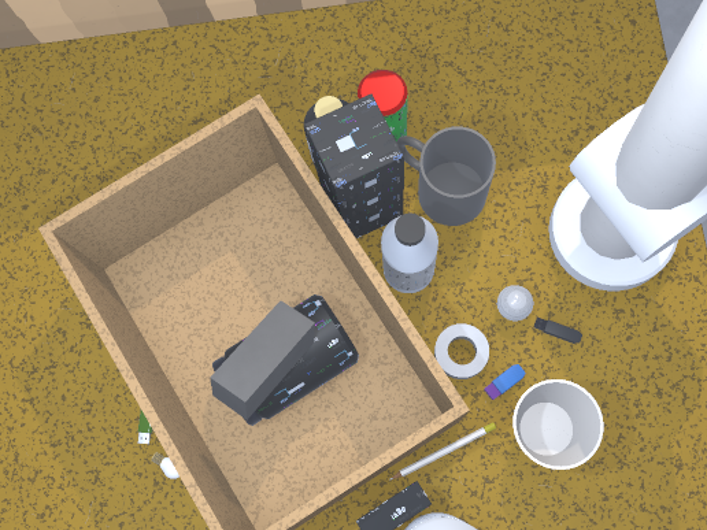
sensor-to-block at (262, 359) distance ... 907 millimetres
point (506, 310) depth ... 1022 millimetres
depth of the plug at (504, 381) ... 1023 millimetres
